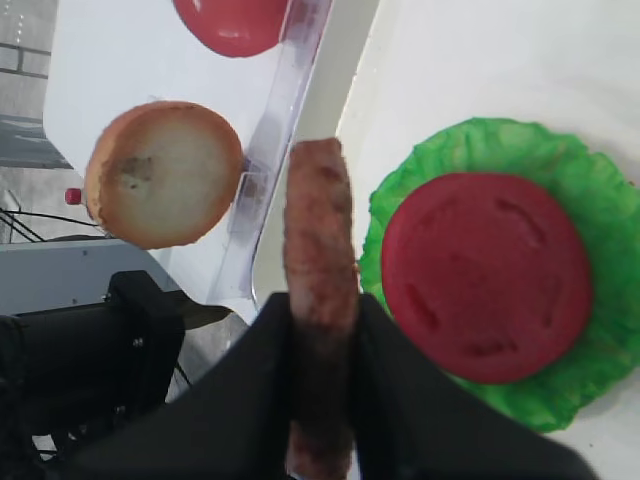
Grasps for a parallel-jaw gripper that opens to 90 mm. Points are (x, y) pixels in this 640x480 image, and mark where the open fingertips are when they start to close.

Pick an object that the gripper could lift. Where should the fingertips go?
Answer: [[464, 162], [481, 392]]

